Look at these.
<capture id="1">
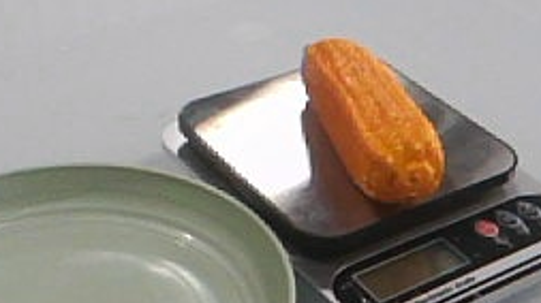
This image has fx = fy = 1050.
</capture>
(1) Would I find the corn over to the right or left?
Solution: right
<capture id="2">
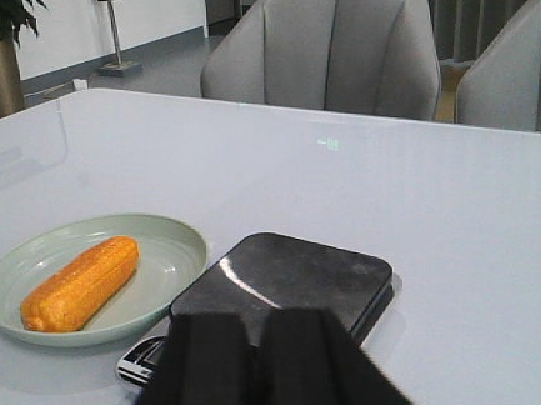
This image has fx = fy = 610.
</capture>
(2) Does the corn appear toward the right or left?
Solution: left
